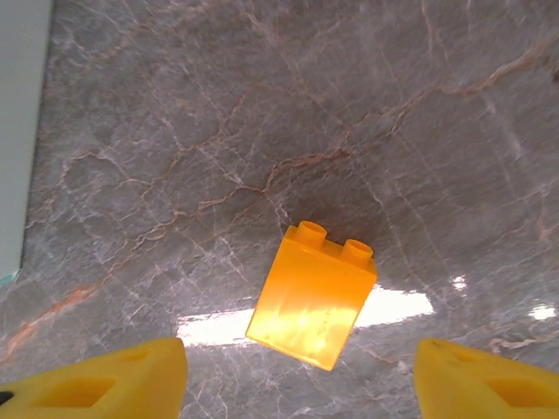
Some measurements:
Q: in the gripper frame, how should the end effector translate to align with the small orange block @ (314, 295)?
0.004 meters right; 0.001 meters up
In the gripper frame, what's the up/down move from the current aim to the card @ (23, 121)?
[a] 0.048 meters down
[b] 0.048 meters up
b
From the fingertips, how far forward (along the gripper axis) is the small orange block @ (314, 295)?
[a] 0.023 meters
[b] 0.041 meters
a
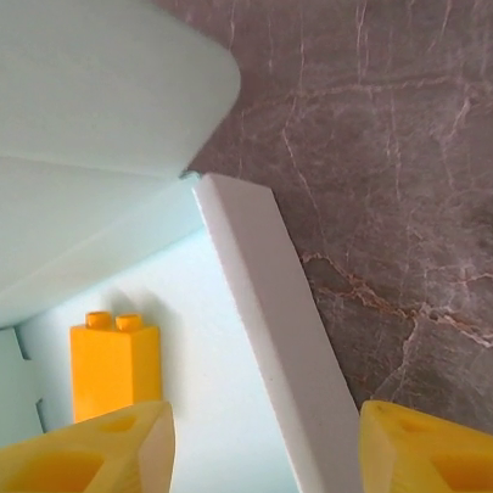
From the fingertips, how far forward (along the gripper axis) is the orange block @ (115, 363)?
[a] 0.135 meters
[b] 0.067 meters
b
